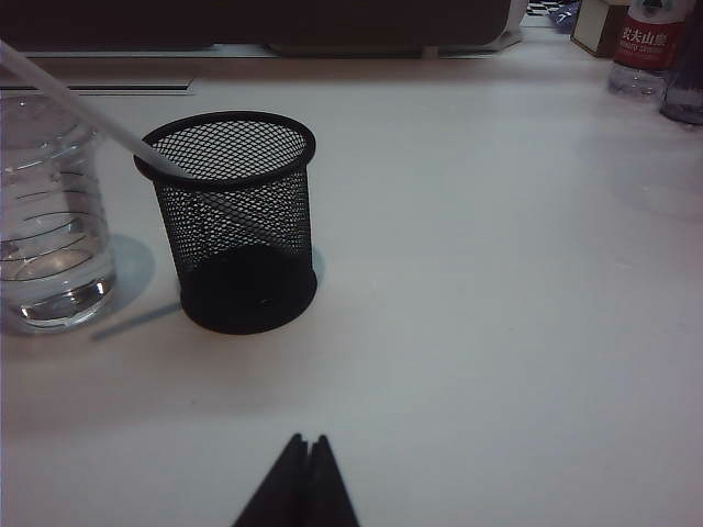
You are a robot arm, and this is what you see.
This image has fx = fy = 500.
Prompt: How far do I need to slide sideways to line up with the white straw in centimeters? Number only. Positive means right.
Response: -9.8

Prompt: For alignment with the white straw, how much vertical motion in the tool frame does the gripper need in centimeters? Number only. Positive means down.
Response: -0.4

Prompt: What's the along-axis gap between the gripper tips and the white straw in centimeters? Number only.
Response: 16.5

